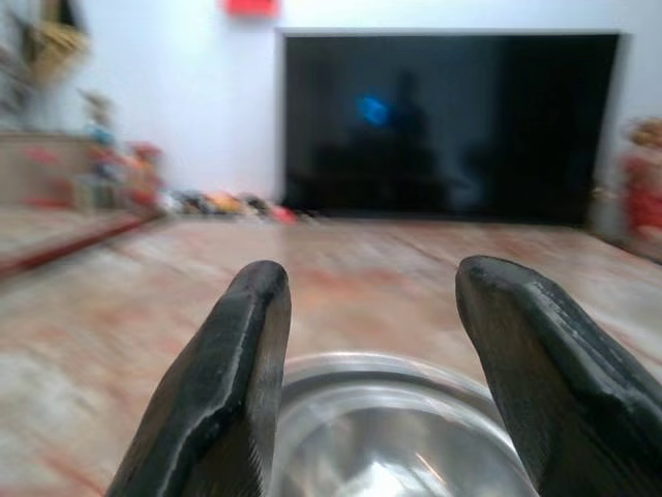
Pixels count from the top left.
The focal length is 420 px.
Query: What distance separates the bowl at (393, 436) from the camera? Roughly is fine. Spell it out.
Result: two hundred twenty-four millimetres
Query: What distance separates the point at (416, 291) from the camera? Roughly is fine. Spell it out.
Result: five hundred twenty-two millimetres
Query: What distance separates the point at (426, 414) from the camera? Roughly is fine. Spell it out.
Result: two hundred twenty-seven millimetres
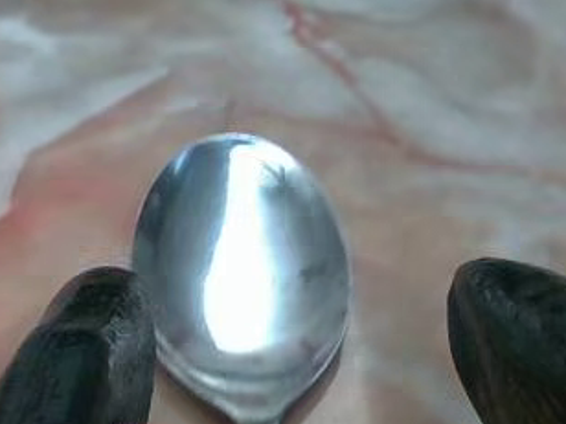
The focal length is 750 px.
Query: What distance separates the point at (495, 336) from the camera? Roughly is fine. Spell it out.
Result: ninety-one millimetres
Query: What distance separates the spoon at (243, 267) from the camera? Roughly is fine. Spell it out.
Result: one hundred thirty-nine millimetres
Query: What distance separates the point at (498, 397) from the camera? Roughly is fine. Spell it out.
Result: ninety-three millimetres
